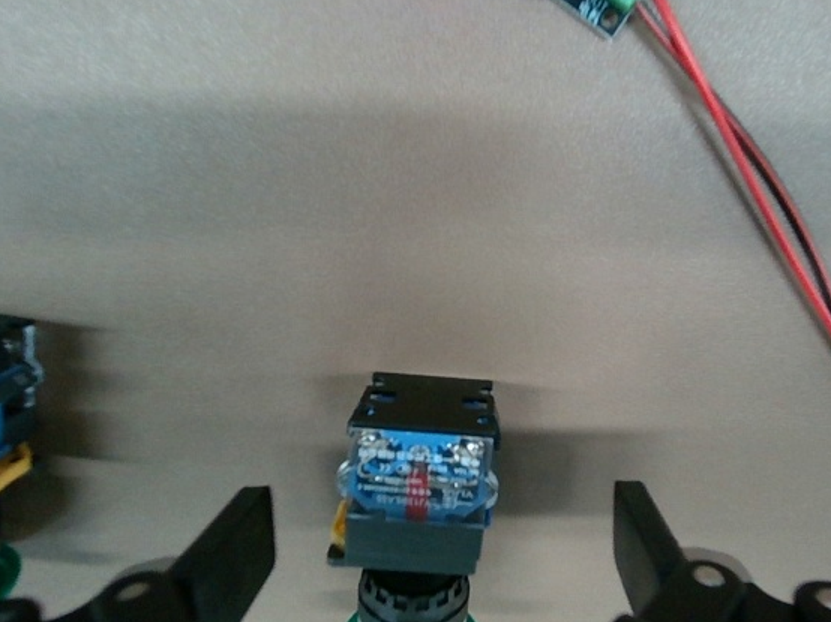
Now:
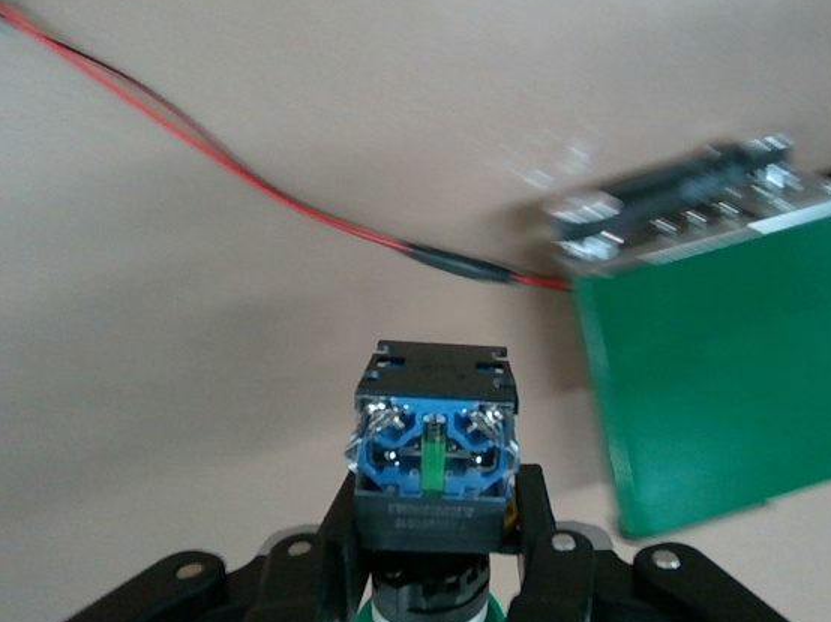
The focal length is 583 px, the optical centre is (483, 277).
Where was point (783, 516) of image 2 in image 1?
out of view
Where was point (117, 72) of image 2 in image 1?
[753, 148]
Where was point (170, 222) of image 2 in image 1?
[693, 403]
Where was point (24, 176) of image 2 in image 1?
[512, 270]
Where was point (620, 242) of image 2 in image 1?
out of view
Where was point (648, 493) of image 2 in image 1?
out of view
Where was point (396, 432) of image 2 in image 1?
moved
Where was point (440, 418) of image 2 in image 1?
moved
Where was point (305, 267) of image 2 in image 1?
out of view
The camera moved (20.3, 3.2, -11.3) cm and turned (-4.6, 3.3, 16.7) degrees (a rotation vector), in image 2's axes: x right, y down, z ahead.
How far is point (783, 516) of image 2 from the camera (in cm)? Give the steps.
Match in image 1: out of view, so can't triangulate
Depth by eye ~ 40.2 cm
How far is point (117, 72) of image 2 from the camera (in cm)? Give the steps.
Match in image 1: (753, 148)
Lens distortion: small
Without the rotation = (753, 148) rotated by (4.6, -3.3, -16.7) degrees = (665, 34)
Disparity in x = 665 - 117 = 548 px
Pixels from centre = 665 - 483 = 182 px
Depth = (focal length * move right - pixels from centre * move ahead) / disparity = (583 * 20.3 - 182 * (-11.3)) / 548 = (11834.9 - (-2056.6)) / 548 = 13891.5 / 548 = 25.3 cm
